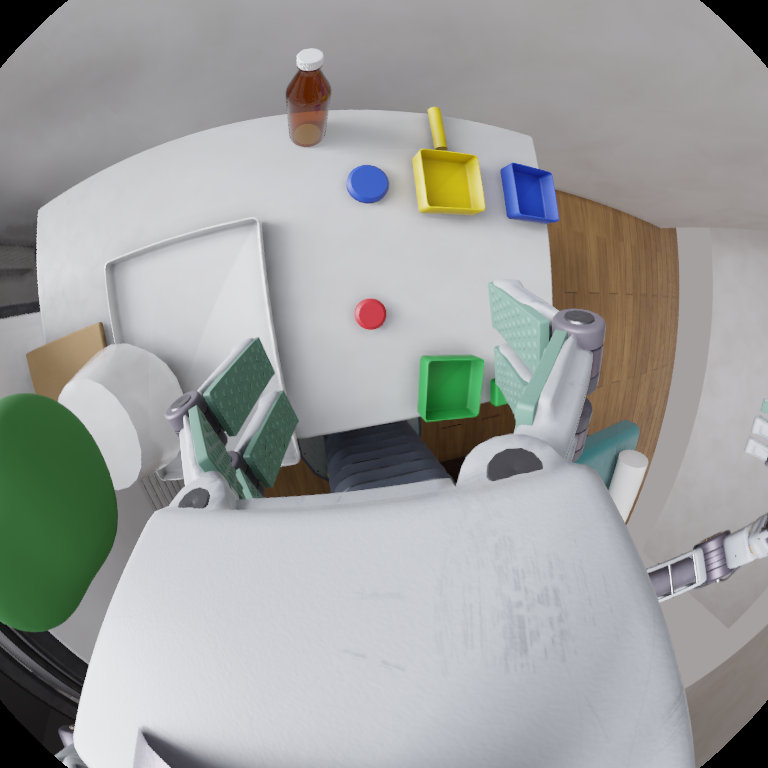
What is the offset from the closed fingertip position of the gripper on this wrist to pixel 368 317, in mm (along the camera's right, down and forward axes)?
(-25, -106, 378)

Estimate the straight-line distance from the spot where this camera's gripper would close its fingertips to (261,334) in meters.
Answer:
0.422

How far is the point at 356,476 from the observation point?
70.1cm

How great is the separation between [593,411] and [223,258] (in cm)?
265.5

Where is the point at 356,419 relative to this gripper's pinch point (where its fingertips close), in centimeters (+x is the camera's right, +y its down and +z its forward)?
(-5.2, 7.7, 44.6)

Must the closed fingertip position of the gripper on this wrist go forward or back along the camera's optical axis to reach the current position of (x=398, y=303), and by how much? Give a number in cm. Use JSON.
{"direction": "forward", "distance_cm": 40.2}

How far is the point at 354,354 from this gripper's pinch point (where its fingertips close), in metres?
0.415

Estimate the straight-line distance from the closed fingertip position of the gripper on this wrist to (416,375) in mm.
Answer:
454

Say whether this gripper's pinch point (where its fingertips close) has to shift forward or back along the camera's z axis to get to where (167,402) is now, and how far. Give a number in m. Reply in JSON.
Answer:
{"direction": "forward", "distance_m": 0.248}

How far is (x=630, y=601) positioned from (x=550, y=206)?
2.418 ft

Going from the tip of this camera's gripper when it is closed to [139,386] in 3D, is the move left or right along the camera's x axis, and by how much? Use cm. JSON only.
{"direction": "left", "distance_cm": 34.8}

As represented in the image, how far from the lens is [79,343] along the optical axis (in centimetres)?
37.5

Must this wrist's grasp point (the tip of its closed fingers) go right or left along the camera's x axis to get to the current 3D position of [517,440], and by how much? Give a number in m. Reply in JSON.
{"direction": "right", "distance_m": 0.022}

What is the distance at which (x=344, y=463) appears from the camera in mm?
780

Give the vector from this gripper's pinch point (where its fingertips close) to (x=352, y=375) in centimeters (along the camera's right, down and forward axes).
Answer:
(-5.7, -0.7, 42.0)

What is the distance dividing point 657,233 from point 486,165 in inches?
117.99

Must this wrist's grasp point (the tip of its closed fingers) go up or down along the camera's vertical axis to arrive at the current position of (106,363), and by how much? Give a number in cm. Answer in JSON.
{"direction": "up", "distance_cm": 2.1}

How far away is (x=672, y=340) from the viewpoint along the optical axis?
2.239 metres

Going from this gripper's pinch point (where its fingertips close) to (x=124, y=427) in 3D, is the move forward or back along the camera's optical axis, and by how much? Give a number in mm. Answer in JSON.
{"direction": "forward", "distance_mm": 167}

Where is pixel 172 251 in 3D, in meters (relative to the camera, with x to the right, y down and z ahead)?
(-0.374, -0.234, 0.401)
